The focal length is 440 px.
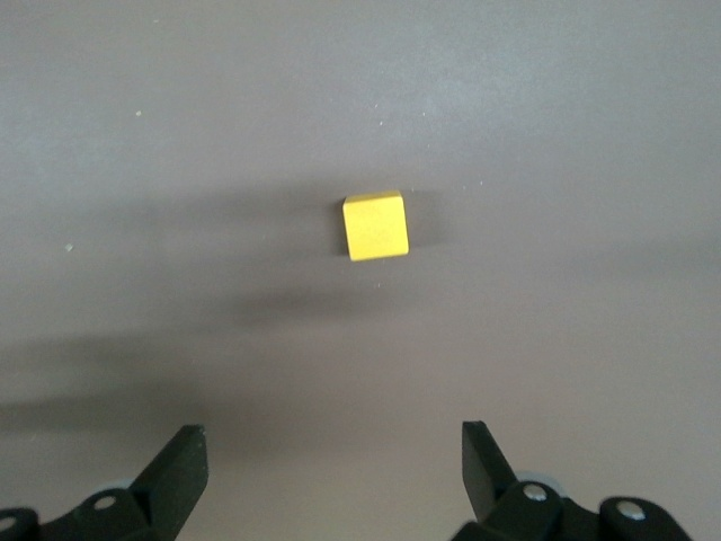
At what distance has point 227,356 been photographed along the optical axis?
454mm

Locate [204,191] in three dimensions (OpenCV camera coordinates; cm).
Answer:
(-14.8, -7.6, 40.6)

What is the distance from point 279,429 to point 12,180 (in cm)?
36.0

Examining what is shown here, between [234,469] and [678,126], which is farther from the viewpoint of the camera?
[234,469]

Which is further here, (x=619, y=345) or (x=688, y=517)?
(x=688, y=517)

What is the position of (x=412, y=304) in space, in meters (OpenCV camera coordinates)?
(0.049, 0.032, 0.433)

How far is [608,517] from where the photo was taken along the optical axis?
0.094 metres

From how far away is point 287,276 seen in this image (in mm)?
428

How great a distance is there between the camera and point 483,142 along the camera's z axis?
0.388 metres

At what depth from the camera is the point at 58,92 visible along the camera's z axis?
0.384 metres

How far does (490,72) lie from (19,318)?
0.520 meters

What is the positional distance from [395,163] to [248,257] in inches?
6.56

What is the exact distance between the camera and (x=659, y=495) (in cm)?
49.1

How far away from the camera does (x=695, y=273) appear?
0.416 meters

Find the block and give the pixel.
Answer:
(374,225)

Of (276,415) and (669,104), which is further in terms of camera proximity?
(276,415)

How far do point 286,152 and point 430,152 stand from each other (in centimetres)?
13.0

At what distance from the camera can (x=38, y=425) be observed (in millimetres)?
485
